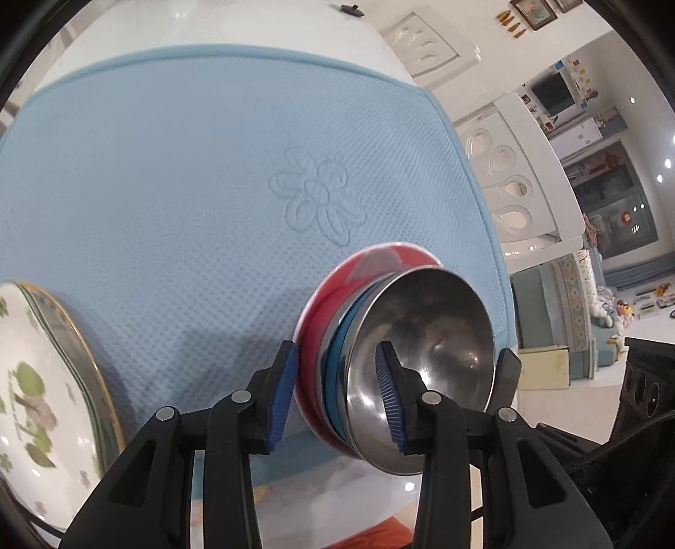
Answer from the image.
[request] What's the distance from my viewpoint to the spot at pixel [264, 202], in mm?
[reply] Roughly 208 mm.
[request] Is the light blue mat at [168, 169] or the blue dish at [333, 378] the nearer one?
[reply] The blue dish.
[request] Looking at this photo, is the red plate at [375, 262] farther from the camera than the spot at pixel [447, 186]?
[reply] No.
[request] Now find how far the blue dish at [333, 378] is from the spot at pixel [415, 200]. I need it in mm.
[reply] Roughly 245 mm.
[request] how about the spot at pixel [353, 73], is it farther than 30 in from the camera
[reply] No.
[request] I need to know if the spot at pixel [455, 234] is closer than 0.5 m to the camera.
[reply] Yes.
